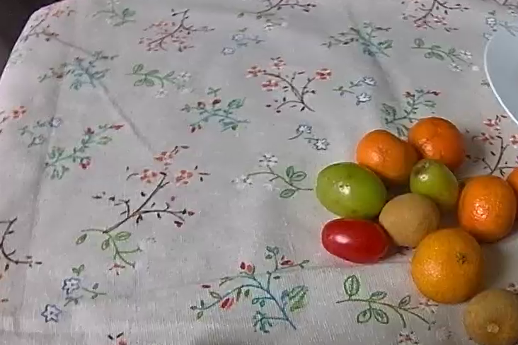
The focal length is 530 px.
If only the right half of the picture were kept, would the red cherry tomato at <352, 239> be cropped out?
no

If you cut the picture in two and binned the half with the red cherry tomato at <352, 239>, which half, left or right, did you bin?
right

